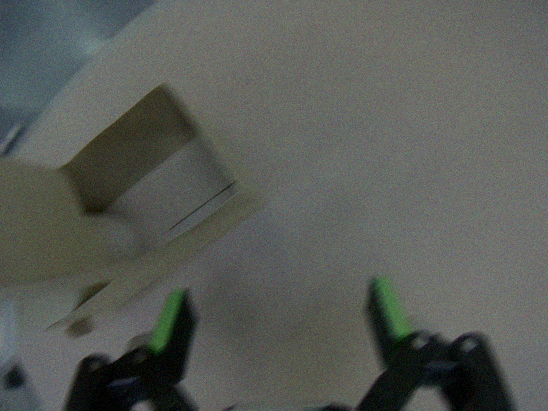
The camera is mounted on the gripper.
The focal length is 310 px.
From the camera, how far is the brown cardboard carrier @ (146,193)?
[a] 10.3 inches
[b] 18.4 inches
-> [a] 10.3 inches
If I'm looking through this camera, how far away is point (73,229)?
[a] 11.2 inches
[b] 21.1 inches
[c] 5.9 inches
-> [c] 5.9 inches
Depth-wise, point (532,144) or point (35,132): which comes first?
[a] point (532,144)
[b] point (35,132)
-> [a] point (532,144)
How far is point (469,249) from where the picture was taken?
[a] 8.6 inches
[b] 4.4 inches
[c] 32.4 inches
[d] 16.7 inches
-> [a] 8.6 inches
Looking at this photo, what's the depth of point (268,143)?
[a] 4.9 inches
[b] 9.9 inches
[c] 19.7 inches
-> [b] 9.9 inches
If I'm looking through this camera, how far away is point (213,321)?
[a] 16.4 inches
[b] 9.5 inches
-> [b] 9.5 inches
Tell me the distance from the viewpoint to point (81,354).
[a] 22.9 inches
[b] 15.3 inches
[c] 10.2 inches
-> [c] 10.2 inches
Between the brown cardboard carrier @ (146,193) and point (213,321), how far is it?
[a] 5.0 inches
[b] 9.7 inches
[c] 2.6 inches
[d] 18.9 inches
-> [a] 5.0 inches
